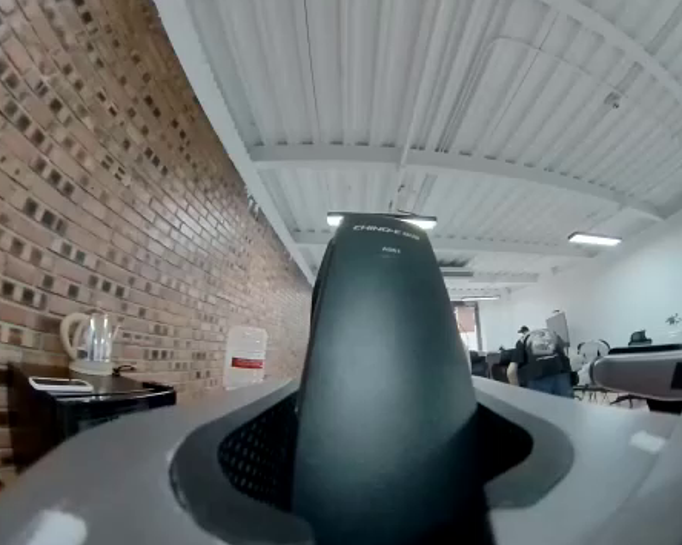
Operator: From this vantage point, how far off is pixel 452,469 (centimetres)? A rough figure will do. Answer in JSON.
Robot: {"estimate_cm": 6}
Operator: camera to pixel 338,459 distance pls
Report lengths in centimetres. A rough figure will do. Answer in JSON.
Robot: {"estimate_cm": 6}
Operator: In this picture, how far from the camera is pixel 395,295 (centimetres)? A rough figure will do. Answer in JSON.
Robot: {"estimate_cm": 9}
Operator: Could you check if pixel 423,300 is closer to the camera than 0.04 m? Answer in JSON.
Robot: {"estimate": false}
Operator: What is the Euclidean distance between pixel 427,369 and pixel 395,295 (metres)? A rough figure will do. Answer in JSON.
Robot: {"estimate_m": 0.03}
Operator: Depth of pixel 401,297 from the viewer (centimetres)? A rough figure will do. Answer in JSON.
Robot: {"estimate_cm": 9}
